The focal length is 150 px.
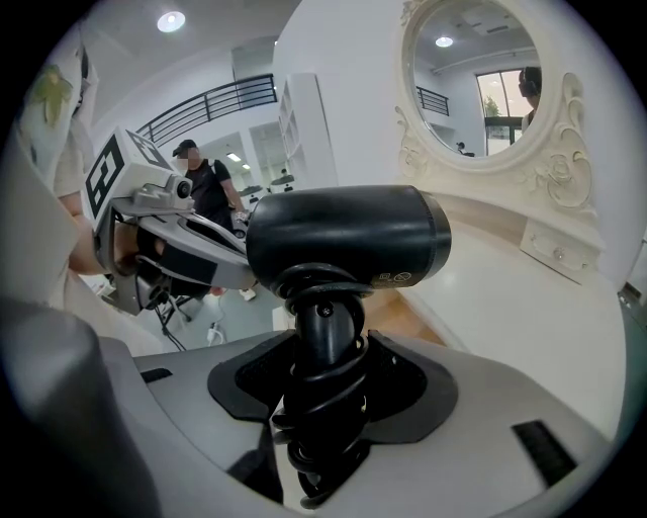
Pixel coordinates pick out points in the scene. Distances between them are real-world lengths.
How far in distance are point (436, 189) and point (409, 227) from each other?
437 millimetres

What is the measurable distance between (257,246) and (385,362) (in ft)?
0.34

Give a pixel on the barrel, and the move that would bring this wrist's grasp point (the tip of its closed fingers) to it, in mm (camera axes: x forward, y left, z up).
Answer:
[345,239], offset (-20, -16, 63)

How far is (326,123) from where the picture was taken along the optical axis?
1115 millimetres

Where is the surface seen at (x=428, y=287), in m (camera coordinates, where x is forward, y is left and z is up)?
(0.202, -0.146, -0.045)

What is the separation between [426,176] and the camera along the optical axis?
19.27 inches

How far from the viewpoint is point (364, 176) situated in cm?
91.4

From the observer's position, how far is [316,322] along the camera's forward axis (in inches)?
3.44

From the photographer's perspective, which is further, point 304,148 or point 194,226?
point 304,148

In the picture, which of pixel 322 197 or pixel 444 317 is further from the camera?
pixel 444 317

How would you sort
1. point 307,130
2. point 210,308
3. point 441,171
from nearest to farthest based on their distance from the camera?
point 441,171, point 307,130, point 210,308

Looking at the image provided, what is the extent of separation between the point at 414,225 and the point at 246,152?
3.90m

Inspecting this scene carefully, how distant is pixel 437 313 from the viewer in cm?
16.3

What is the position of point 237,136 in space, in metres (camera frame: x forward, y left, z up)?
(2.518, 2.020, 2.652)

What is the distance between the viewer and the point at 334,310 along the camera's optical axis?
8.9 cm

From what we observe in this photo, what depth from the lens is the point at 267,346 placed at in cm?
7.4

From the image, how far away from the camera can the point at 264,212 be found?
0.297 ft

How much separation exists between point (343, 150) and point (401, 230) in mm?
1251
